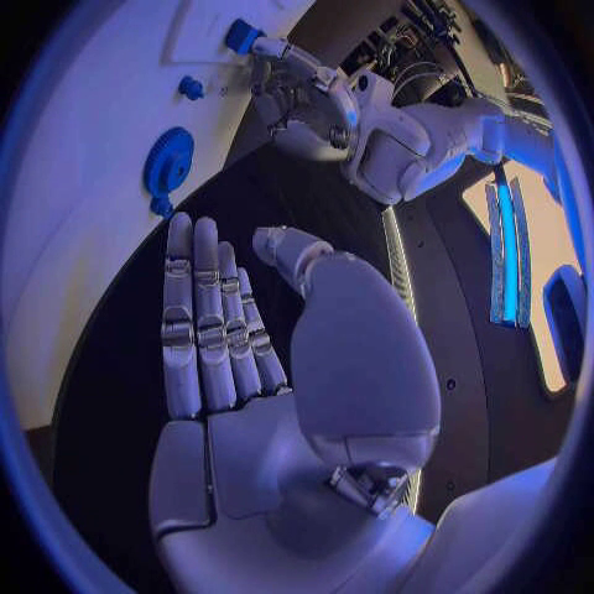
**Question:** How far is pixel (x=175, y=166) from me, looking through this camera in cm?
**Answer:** 11.8 cm

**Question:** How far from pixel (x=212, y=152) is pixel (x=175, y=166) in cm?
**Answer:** 11.0 cm

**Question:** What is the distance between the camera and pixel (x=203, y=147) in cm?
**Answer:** 17.1 cm

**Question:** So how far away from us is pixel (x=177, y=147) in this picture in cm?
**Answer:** 11.1 cm

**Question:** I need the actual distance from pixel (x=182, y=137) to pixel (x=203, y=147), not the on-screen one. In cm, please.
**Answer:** 7.5 cm

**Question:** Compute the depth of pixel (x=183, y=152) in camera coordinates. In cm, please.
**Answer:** 12.0 cm

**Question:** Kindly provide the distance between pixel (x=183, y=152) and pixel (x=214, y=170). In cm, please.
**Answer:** 14.0 cm

